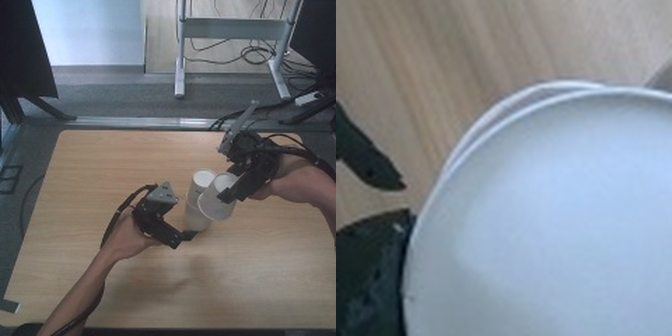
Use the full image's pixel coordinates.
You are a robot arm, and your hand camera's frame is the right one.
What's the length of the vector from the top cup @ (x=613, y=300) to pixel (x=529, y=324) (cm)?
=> 1.1 centimetres
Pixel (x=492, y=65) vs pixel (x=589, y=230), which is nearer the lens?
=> Pixel (x=589, y=230)
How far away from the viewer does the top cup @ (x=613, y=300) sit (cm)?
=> 9.1 centimetres
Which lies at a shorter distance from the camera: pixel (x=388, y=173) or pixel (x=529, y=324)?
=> Pixel (x=529, y=324)
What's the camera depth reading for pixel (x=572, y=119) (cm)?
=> 9.1 centimetres
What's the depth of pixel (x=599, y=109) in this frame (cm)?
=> 9.1 centimetres
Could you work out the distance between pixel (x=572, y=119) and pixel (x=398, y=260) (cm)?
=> 2.8 centimetres
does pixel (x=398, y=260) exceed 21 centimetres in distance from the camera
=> No
